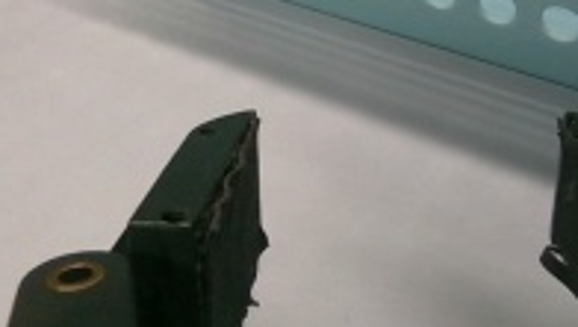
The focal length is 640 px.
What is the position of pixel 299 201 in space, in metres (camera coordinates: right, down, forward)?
(0.003, 0.009, 0.150)

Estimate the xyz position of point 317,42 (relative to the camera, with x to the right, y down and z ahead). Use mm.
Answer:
(8, -34, 179)

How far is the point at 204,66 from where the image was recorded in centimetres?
18.4

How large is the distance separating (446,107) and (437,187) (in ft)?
0.076

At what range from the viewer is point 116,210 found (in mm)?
161

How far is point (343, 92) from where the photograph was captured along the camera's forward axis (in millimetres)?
166

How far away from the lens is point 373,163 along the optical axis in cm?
15.1

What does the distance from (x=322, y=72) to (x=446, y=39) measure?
0.112 feet

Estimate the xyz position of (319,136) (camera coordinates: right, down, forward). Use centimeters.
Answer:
(0.8, -0.7, 16.0)

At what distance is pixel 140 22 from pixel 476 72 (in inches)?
4.15

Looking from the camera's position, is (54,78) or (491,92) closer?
(491,92)

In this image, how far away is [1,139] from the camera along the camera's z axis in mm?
185

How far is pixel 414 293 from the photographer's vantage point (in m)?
0.130

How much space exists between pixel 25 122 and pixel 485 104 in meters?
0.126

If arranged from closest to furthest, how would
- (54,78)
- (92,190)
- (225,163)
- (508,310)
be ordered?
(225,163)
(508,310)
(92,190)
(54,78)

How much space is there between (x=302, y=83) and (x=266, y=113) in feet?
0.042

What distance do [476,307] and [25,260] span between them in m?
0.104

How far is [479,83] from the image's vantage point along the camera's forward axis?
0.157 meters

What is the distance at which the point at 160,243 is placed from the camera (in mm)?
71

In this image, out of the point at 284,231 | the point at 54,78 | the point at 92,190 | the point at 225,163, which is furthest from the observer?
the point at 54,78

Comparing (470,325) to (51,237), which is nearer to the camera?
(470,325)

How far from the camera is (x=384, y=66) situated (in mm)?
168

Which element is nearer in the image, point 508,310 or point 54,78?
point 508,310
